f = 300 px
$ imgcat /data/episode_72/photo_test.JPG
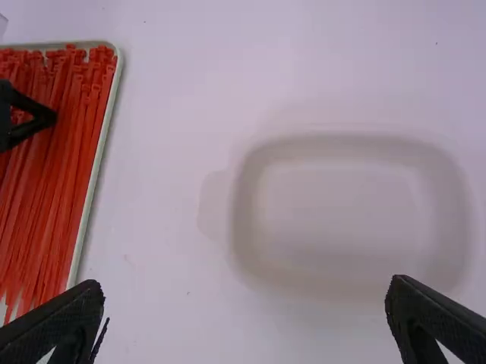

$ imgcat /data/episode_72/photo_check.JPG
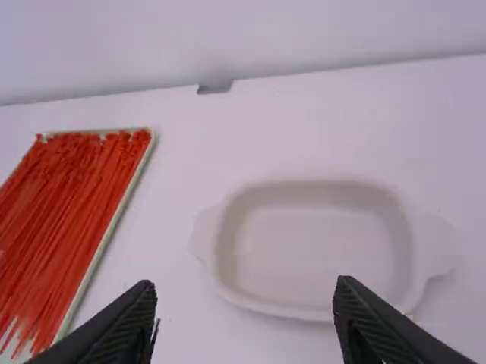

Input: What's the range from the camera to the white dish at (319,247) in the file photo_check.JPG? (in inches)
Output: Somewhere near 12.5 inches.
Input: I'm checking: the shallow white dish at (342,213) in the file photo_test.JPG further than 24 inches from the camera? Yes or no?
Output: No
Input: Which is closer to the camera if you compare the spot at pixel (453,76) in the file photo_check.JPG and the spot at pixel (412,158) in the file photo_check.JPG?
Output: The spot at pixel (412,158) in the file photo_check.JPG is nearer.
